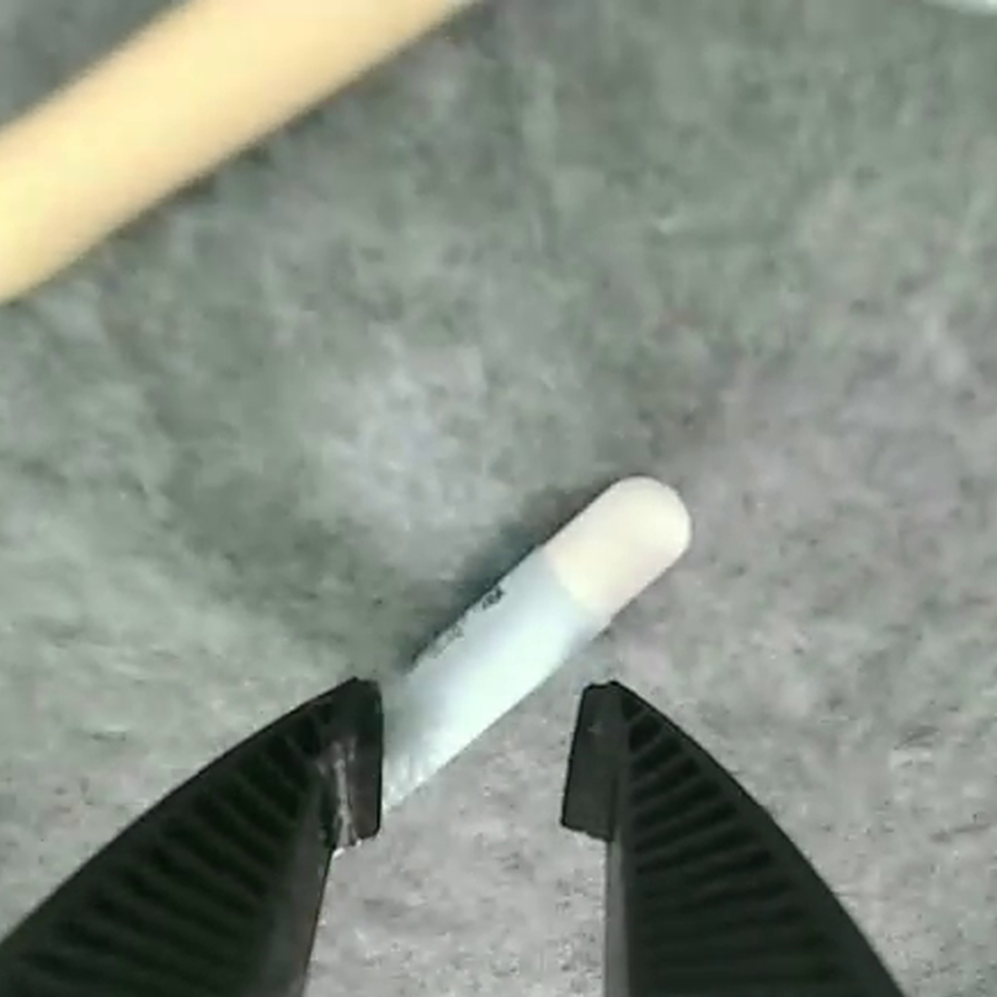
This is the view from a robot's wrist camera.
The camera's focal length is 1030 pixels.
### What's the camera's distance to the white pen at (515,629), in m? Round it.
That's 0.12 m.

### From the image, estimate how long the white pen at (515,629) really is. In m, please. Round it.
It's 0.05 m long.

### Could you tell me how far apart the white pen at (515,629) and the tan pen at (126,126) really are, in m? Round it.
Approximately 0.06 m.

